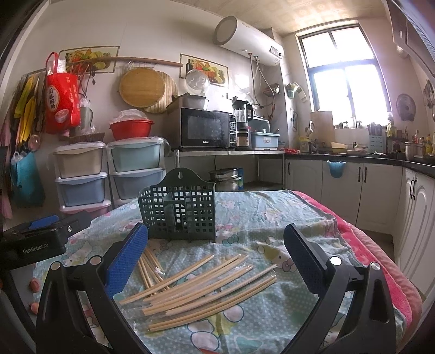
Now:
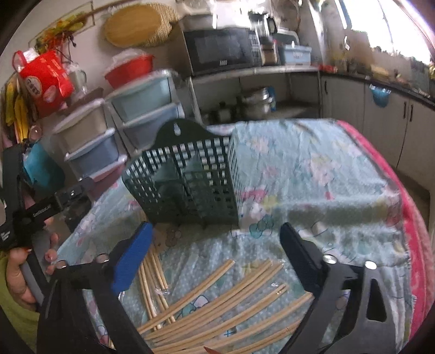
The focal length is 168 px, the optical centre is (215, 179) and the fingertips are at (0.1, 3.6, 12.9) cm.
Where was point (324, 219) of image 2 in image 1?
[274, 235]
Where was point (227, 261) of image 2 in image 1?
[209, 255]
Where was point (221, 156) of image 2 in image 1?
[208, 197]
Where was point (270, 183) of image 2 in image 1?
[236, 222]
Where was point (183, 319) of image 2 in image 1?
[177, 285]
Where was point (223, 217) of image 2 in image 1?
[204, 235]
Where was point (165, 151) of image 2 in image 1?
[167, 189]
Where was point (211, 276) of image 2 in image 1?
[197, 262]
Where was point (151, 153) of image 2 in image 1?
[157, 189]
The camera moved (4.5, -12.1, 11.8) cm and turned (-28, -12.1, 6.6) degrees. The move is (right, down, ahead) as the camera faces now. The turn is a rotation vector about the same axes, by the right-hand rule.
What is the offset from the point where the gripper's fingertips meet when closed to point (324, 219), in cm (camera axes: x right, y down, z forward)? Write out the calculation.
Same point in image 1: (274, 235)
Lens distortion: significant, but it mostly cancels in the depth
Corrected for the turn = (274, 235) rotated by (28, 12.1, -6.6) degrees = (317, 142)
Parallax in y = 142 - 219 = -77 px
Pixels from centre = 142 - 179 = -37 px
Depth = (focal length · move down - pixels from centre · move ahead) / parallax = (168 · (-12.1) - (-37) · 11.8) / (-77) = (-2032.8 - (-436.6)) / (-77) = -1596.2 / (-77) = 20.7 cm
Right of the camera ≈ 16.3 cm
Down from the camera ≈ 6.0 cm
Offset = (right, down, depth) - fingertips = (16.3, 6.0, 20.7) - (0.1, 3.6, 12.9) = (16.2, 2.4, 7.8) cm
If I closed now, would that point be between the fingertips? no
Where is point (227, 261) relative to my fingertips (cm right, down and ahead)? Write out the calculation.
Same point in image 1: (209, 255)
Lens distortion: small
Corrected for the turn = (209, 255) rotated by (28, 12.1, -6.6) degrees = (248, 167)
Parallax in y = 167 - 261 = -94 px
Pixels from centre = 167 - 179 = -12 px
Depth = (focal length · move down - pixels from centre · move ahead) / parallax = (168 · (-12.1) - (-12) · 11.8) / (-94) = (-2032.8 - (-141.6)) / (-94) = -1891.2 / (-94) = 20.1 cm
Right of the camera ≈ 1.5 cm
Down from the camera ≈ 10.9 cm
Offset = (right, down, depth) - fingertips = (1.5, 10.9, 20.1) - (0.1, 3.6, 12.9) = (1.4, 7.3, 7.2) cm
If I closed now, would that point be between the fingertips? no
